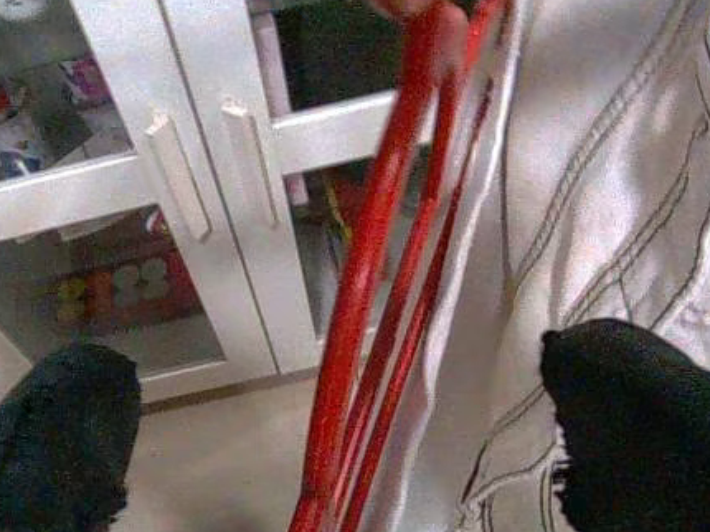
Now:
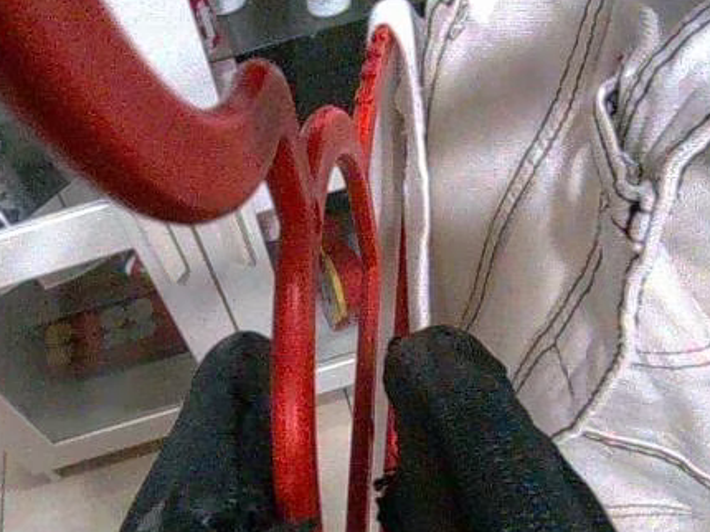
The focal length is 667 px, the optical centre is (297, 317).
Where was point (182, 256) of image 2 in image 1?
[205, 214]
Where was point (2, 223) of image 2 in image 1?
[22, 172]
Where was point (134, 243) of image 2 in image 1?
[159, 197]
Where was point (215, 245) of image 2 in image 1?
[239, 204]
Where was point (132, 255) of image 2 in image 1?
[155, 210]
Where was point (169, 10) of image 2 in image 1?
out of view
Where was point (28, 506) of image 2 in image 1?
hidden
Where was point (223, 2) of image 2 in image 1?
out of view
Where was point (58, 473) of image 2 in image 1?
hidden
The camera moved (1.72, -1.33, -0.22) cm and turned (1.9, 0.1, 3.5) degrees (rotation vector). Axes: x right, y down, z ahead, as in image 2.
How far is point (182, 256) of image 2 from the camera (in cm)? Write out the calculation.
Match in image 1: (205, 214)
Lens distortion: small
With the camera's turn undone = (205, 214) rotated by (-1.9, -0.1, -3.5) degrees = (199, 242)
Parallax in x = 199 − 182 = 17 px
Pixels from centre = 199 − 297 = -98 px
Depth = (focal length × move right − pixels from centre × move ahead) ÷ parallax = (667 × 1.72 − (-98) × (-0.22)) ÷ 17 = (1147.24 − 21.56) ÷ 17 = 1125.68 ÷ 17 = 66.2 cm
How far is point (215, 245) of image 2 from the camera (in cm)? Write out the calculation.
Match in image 1: (239, 204)
Lens distortion: small
With the camera's turn undone = (239, 204) rotated by (-1.9, -0.1, -3.5) degrees = (232, 230)
Parallax in x = 232 − 215 = 17 px
Pixels from centre = 232 − 297 = -65 px
Depth = (focal length × move right − pixels from centre × move ahead) ÷ parallax = (667 × 1.72 − (-65) × (-0.22)) ÷ 17 = (1147.24 − 14.3) ÷ 17 = 1132.94 ÷ 17 = 66.6 cm
